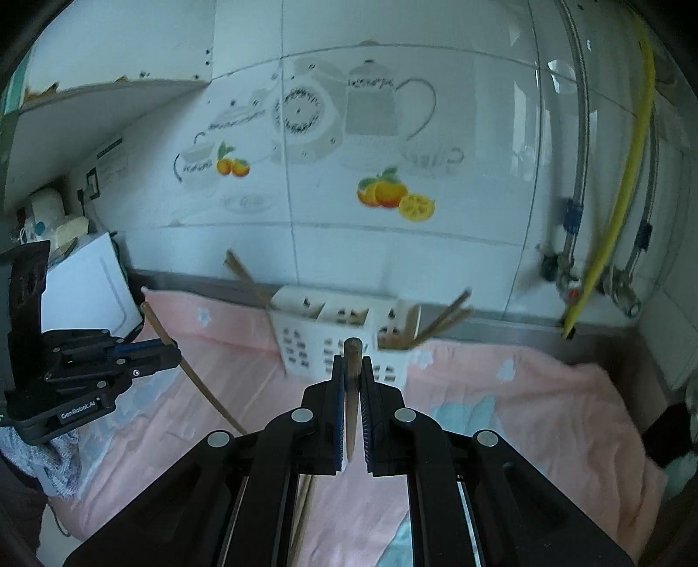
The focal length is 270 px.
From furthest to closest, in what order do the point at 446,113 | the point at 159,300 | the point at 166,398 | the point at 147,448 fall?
the point at 159,300 → the point at 166,398 → the point at 147,448 → the point at 446,113

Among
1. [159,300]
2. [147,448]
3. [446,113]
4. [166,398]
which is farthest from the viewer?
[159,300]

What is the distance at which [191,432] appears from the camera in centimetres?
31.5

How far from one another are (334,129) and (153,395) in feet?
1.685

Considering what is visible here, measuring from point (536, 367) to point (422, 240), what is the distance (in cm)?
27.4

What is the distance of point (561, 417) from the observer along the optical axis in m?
0.290

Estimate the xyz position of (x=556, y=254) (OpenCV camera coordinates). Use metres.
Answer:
(0.288, -0.058, 0.285)

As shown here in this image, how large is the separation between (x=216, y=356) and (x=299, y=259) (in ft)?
0.809

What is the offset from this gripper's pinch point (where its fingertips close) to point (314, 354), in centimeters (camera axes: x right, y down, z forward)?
(-4.7, 4.2, 22.7)

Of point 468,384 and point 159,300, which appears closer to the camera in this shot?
point 468,384

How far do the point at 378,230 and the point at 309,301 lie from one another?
5.52 inches

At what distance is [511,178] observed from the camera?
262 mm

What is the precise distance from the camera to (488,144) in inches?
9.84

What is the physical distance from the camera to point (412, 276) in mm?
374

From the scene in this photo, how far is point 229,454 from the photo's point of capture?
56 mm

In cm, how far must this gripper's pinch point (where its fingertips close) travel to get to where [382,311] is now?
24.0

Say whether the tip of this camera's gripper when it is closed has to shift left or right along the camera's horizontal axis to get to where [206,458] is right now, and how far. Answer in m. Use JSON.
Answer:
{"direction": "left", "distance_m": 0.037}

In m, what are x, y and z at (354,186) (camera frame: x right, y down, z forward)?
(0.008, -0.142, 0.326)

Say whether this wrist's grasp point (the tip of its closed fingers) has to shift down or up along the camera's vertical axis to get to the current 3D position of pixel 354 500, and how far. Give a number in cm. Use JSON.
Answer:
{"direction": "down", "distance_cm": 20.4}

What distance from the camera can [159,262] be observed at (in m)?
0.506

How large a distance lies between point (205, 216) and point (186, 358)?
10.58 inches

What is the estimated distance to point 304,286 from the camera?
1.420 feet

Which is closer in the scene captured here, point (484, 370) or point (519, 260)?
point (519, 260)

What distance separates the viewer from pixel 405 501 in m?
0.246

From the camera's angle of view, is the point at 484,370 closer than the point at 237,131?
No

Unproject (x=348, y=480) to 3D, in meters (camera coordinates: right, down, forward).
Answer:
(0.001, 0.226, 0.275)

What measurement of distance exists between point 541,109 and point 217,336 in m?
0.645
